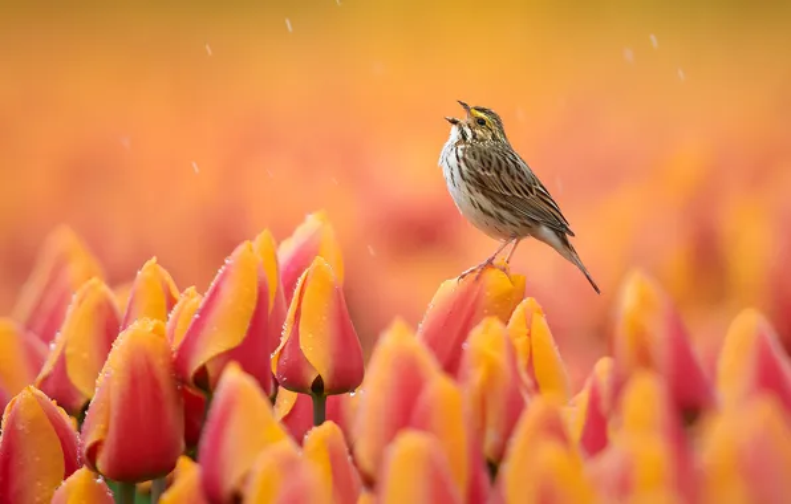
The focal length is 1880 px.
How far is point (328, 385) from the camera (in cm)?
83.6
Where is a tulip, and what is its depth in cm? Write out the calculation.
Pixel: (136, 409)
Endpoints: (126, 482), (146, 318)
Size in pixels = sqrt((146 - 126)^2 + (482 - 318)^2) = 165 px
Real size: about 7.0 cm
Depth = focal length * real size / size in pixels = 1880 * 7.0 / 165 = 79.8 cm
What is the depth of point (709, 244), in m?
1.20
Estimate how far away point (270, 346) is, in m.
0.83
